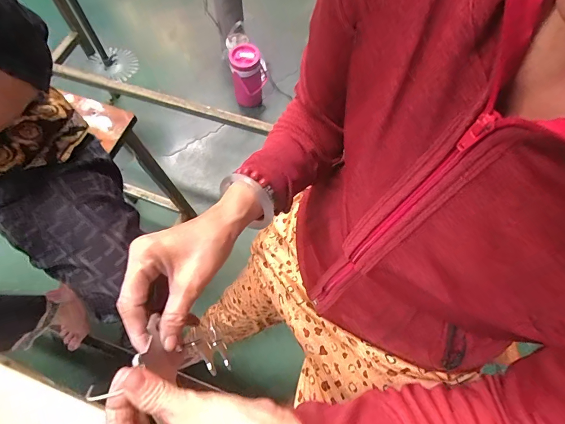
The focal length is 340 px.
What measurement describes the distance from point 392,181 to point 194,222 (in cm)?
16.3

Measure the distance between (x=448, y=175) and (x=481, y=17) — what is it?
87 millimetres

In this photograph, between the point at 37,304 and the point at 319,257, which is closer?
the point at 319,257

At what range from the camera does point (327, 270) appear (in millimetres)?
408

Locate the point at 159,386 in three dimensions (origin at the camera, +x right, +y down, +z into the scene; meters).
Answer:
(-0.081, 0.114, 0.226)

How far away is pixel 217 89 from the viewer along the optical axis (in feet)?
5.127

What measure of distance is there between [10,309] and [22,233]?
1.379 ft

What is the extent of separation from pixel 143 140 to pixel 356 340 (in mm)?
1345

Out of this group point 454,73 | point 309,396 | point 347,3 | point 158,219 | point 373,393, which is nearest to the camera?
point 454,73

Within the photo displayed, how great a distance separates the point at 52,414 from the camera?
1.218ft

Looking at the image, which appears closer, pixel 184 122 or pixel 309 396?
pixel 309 396

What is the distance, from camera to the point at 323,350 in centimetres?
48.5

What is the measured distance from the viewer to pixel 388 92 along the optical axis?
217 mm

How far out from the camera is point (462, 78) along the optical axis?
7.38 inches

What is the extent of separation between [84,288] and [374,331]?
444mm

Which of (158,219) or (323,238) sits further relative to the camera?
(158,219)

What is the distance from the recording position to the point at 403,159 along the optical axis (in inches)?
9.12

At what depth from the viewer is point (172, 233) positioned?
0.274m

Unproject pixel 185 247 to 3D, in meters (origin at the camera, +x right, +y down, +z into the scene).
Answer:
(-0.075, 0.028, 0.268)

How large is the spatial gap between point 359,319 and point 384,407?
0.144 meters

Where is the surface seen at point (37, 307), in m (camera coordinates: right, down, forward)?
(-0.613, 0.238, 0.863)

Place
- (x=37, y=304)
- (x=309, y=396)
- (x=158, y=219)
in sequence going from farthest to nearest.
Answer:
(x=158, y=219) → (x=37, y=304) → (x=309, y=396)

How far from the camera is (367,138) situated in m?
0.243
